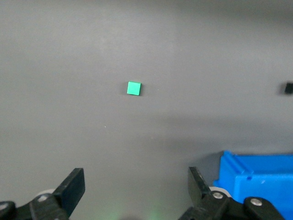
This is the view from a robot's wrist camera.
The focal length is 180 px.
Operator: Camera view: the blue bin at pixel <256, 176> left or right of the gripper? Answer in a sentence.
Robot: Relative to my fingers, the blue bin at pixel <256, 176> is on my right.
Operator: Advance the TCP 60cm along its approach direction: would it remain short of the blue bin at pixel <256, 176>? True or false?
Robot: False
